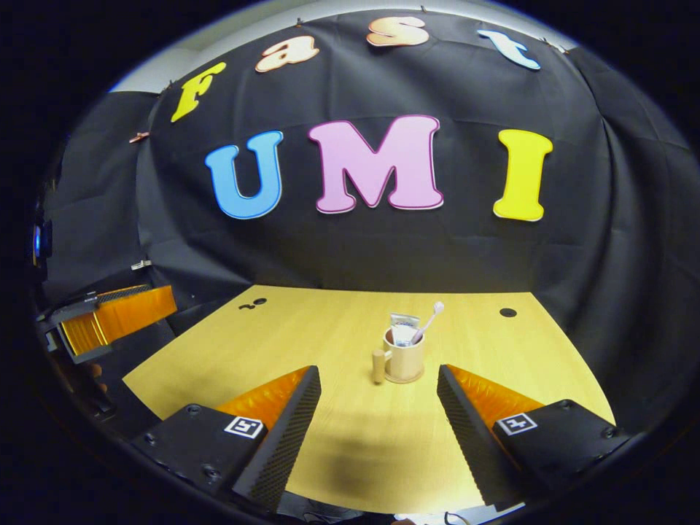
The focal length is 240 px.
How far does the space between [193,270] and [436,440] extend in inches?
42.16

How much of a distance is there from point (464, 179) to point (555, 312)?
629 mm

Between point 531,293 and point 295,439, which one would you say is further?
point 531,293

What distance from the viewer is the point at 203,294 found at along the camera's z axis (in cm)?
92.3

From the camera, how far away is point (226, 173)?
68.0 cm

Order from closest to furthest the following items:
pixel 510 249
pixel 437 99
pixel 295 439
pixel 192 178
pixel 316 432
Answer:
pixel 295 439 < pixel 316 432 < pixel 437 99 < pixel 510 249 < pixel 192 178

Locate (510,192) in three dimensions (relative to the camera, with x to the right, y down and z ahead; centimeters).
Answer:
(44.1, -23.1, 51.8)

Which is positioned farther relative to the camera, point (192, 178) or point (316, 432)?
point (192, 178)

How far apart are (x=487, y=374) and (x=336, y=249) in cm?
58.7

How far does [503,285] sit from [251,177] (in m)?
0.919

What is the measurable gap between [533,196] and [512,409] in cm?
68.6

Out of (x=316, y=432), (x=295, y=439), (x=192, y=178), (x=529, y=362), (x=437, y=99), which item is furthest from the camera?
(x=192, y=178)

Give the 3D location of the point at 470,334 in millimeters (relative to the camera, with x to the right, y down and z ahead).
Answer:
(301, 206, 509)

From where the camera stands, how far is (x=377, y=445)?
257 millimetres

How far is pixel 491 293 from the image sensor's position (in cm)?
68.9

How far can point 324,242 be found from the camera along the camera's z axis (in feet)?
2.458

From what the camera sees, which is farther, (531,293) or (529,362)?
(531,293)

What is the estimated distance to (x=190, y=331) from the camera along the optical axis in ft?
2.156

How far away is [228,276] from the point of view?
36.34 inches

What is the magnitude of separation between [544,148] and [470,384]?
737mm

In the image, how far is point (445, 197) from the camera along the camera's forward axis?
1.920 ft

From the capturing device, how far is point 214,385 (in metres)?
0.422

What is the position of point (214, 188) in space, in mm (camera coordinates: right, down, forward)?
(-504, -306, 716)
